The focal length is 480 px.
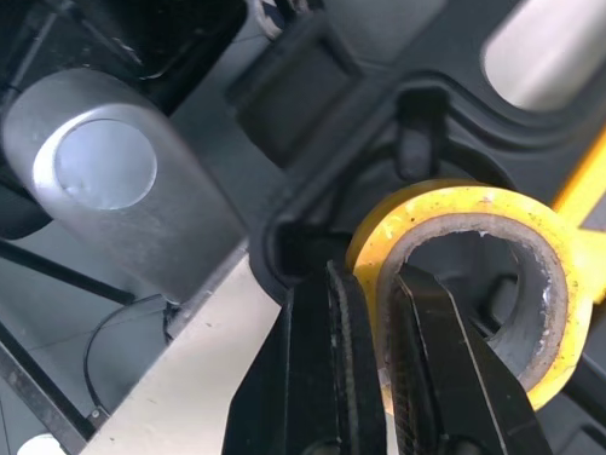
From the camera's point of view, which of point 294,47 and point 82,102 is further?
point 82,102

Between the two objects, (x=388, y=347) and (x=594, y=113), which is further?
(x=594, y=113)

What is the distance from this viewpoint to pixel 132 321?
798 mm

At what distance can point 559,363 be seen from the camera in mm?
88

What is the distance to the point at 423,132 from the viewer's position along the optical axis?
0.124m

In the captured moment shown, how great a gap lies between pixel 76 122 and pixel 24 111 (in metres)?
0.030

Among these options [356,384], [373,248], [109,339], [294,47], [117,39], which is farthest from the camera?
[109,339]

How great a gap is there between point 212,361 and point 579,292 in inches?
4.13

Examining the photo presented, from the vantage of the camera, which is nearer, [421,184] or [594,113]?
[421,184]

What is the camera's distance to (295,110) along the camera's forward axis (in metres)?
0.116

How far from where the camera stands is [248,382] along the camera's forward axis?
2.60 inches

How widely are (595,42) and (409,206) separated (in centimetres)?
10.4

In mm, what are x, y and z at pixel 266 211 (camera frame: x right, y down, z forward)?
(-9, -4, 123)

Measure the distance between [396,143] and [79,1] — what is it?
0.648 feet

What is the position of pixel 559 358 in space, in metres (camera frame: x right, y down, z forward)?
(0.049, 0.025, 0.088)

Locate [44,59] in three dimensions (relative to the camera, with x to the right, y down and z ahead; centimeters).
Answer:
(-14.3, -9.3, 26.9)

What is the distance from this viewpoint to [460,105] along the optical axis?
12.1 centimetres

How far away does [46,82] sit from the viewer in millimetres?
269

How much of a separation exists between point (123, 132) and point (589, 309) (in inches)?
9.92

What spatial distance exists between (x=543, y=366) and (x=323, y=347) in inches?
1.98

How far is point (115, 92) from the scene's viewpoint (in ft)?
0.900

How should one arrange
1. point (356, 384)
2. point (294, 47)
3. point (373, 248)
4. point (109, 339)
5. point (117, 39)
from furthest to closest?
point (109, 339) > point (117, 39) > point (294, 47) > point (373, 248) > point (356, 384)

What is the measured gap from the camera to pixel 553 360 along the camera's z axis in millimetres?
89
